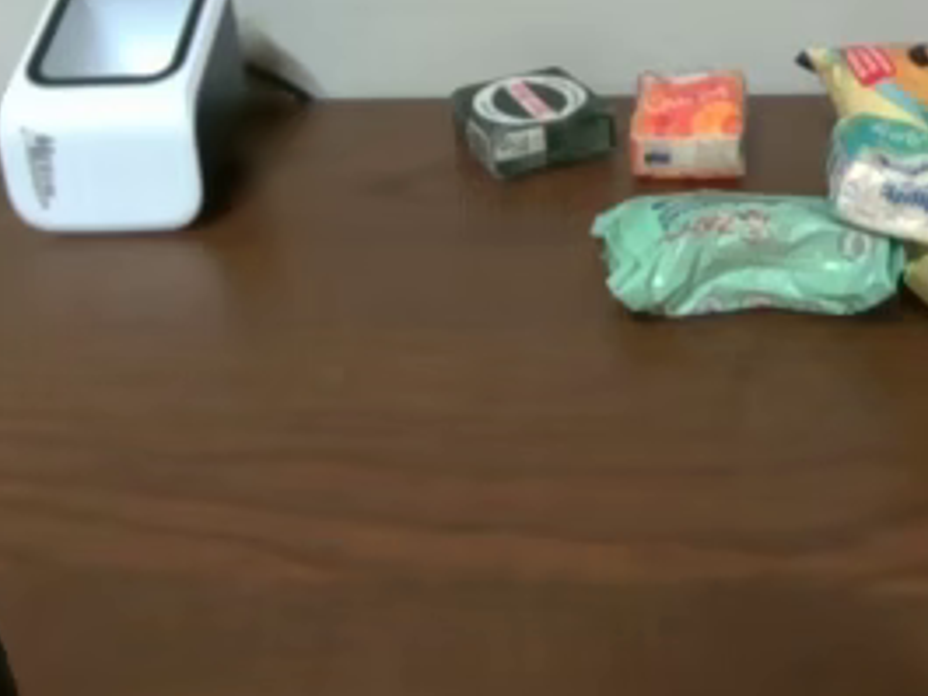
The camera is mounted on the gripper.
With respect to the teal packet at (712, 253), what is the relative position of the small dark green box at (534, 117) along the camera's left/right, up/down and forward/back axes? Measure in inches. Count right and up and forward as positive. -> -2.6, 2.5, 4.4
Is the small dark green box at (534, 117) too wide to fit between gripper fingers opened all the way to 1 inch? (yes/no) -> Yes.
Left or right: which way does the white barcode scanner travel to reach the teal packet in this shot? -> right
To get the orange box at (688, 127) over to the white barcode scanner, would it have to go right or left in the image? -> left
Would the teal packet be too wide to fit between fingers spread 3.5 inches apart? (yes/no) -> No.
